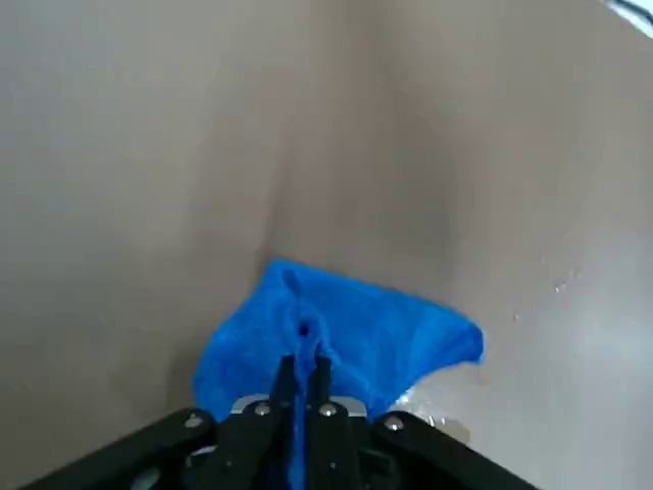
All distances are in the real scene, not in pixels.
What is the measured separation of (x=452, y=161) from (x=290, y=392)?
171 millimetres

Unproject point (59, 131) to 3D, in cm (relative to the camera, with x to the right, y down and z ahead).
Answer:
(-10.3, -4.6, 15.0)

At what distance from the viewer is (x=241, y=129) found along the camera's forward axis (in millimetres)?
181

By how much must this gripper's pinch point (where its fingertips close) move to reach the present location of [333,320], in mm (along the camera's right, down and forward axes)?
(10, -21, 13)

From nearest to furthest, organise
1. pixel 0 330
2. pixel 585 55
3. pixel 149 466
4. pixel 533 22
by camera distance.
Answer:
pixel 149 466
pixel 0 330
pixel 533 22
pixel 585 55

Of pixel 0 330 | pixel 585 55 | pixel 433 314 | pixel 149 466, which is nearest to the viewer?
pixel 149 466

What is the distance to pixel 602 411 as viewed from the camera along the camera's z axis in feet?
0.94

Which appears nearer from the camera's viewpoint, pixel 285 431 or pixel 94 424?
pixel 285 431

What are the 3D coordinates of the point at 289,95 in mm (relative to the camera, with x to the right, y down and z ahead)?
(-19, -75, 192)

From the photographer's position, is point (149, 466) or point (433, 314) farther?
point (433, 314)

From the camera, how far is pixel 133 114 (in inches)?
6.36

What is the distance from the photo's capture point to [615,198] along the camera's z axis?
304mm

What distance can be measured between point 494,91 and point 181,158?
0.20 m

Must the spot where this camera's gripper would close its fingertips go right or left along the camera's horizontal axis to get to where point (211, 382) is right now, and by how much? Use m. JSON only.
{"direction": "left", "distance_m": 0.038}

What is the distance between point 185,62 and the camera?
172 mm

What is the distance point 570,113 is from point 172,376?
310mm

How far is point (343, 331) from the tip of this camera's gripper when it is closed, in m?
0.03

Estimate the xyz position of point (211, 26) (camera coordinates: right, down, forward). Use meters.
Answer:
(-0.053, -0.101, 0.177)

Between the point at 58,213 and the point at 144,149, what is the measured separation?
0.04 metres

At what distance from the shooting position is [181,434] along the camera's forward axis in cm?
9.8

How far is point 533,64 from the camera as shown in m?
0.27

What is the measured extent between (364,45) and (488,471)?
0.668 ft

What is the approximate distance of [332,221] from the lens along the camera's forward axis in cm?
19.9

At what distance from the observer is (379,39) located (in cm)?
21.6

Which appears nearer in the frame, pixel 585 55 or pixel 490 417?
pixel 490 417

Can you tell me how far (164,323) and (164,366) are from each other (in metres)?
0.02

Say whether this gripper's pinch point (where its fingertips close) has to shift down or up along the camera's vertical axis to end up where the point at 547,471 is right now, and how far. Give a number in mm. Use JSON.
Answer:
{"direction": "down", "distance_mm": 95}
